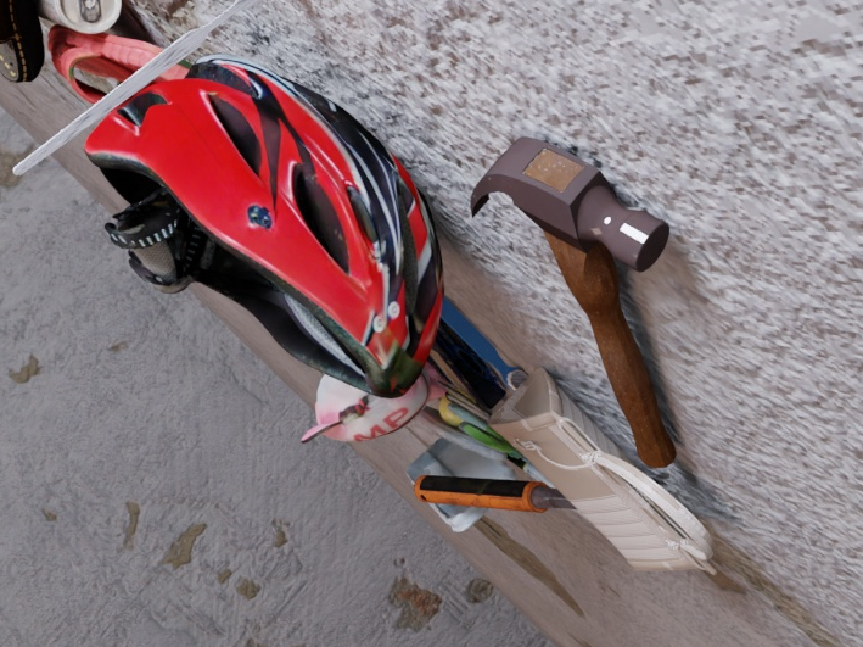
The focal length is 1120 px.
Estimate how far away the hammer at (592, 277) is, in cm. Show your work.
Opposite edges: (484, 175), (675, 456)
Physical span across the view ≈ 19.7 cm
Apparent span = √((675 - 484)² + (456 - 175)²) = 340 px
Depth = focal length · physical span / apparent span = 1120 · 19.7 / 340 = 64.9 cm
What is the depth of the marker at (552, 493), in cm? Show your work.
Opposite edges: (525, 464), (583, 516)
Physical span across the view ≈ 8.4 cm
Apparent span = √((583 - 525)² + (516 - 464)²) = 78 px
Depth = focal length · physical span / apparent span = 1120 · 8.4 / 78 = 120.6 cm
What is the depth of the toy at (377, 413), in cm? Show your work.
Opposite edges: (315, 409), (442, 395)
Physical span across the view ≈ 13.0 cm
Apparent span = √((442 - 315)² + (409 - 395)²) = 128 px
Depth = focal length · physical span / apparent span = 1120 · 13.0 / 128 = 113.8 cm
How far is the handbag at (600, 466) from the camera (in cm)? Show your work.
Opposite edges: (516, 386), (709, 572)
Physical span across the view ≈ 19.3 cm
Apparent span = √((709 - 516)² + (572 - 386)²) = 268 px
Depth = focal length · physical span / apparent span = 1120 · 19.3 / 268 = 80.7 cm
